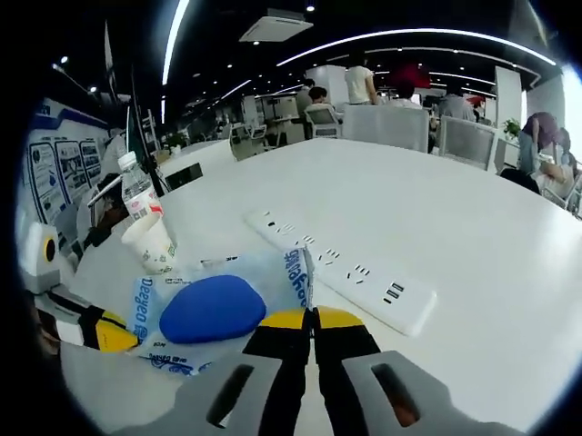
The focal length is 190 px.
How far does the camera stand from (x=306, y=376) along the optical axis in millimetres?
116

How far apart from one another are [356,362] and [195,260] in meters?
0.27

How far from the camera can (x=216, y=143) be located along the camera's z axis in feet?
5.83

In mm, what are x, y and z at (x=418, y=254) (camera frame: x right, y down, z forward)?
(137, 39, 207)

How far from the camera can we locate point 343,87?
4.41 m

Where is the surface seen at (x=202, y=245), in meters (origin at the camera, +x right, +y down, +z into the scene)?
(-0.169, 0.037, 0.277)

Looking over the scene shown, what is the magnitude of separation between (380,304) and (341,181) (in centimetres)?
30.3

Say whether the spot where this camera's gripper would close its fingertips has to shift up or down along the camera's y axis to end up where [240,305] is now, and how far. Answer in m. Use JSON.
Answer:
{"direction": "down", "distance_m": 0.023}

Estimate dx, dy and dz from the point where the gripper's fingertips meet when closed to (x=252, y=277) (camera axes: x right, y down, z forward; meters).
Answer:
(-0.070, 0.003, 0.067)

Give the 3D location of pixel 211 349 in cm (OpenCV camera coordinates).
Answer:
(-8.4, 11.2, 12.8)

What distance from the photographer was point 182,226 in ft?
1.12

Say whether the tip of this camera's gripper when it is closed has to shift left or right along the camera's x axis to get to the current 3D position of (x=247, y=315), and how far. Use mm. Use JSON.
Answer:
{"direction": "left", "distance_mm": 65}

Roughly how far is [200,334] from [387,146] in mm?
788

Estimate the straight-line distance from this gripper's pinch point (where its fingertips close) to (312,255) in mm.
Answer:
106

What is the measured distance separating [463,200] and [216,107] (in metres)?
6.09

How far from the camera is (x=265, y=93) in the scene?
15.736 feet

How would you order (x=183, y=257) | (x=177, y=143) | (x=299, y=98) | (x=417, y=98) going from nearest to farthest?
1. (x=183, y=257)
2. (x=417, y=98)
3. (x=177, y=143)
4. (x=299, y=98)

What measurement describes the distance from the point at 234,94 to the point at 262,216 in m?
6.02

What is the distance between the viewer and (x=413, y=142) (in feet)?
2.46

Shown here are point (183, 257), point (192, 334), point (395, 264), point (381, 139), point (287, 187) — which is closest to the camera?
point (192, 334)

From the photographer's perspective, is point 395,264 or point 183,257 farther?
point 183,257

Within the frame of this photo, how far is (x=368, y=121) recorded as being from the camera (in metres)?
0.86

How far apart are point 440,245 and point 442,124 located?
1245 millimetres

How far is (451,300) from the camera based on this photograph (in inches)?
5.73

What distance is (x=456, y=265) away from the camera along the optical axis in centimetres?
17.9

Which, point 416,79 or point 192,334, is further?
point 416,79

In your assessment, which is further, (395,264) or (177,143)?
(177,143)
